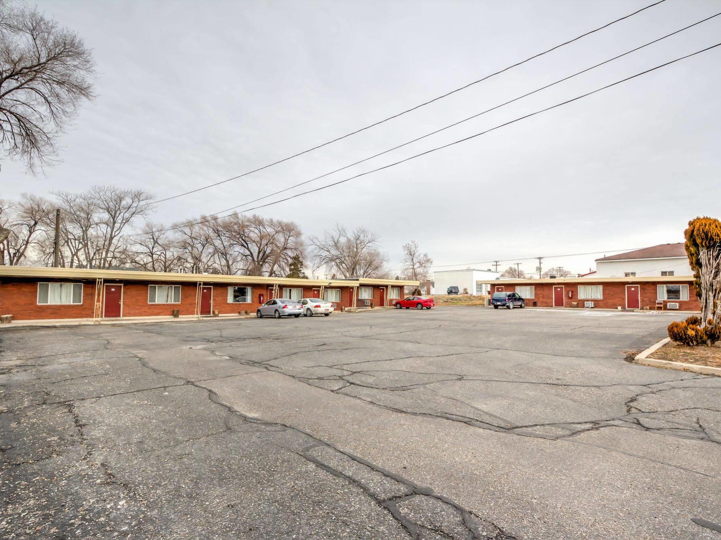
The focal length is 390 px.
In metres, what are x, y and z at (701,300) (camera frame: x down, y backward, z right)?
(0.91, -11.94, 10.17)

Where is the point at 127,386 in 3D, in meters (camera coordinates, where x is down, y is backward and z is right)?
(2.08, -6.93, -4.16)

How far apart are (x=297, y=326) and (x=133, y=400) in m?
13.6

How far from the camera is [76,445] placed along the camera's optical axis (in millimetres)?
4228

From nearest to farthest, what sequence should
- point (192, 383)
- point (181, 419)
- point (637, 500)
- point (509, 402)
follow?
point (637, 500), point (181, 419), point (509, 402), point (192, 383)

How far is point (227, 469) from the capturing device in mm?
3609

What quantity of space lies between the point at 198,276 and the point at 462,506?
27757 millimetres

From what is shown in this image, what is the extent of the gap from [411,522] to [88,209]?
5284cm

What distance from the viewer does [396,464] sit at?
3.76 meters

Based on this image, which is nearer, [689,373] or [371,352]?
[689,373]

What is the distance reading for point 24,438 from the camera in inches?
174

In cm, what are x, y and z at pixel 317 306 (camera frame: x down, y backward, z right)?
(284, -3038, -334)

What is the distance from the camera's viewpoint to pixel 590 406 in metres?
5.92

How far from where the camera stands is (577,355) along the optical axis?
34.0 feet

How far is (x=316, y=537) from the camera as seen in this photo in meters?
2.60

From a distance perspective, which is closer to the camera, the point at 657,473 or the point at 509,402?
the point at 657,473

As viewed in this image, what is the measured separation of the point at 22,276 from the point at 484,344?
976 inches

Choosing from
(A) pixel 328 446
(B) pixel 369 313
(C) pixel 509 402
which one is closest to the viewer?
(A) pixel 328 446

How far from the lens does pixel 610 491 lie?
3.30m

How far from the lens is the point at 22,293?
22430mm

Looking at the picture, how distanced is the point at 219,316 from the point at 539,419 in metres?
28.6

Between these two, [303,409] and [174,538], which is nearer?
[174,538]

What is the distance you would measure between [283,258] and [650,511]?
5370 cm
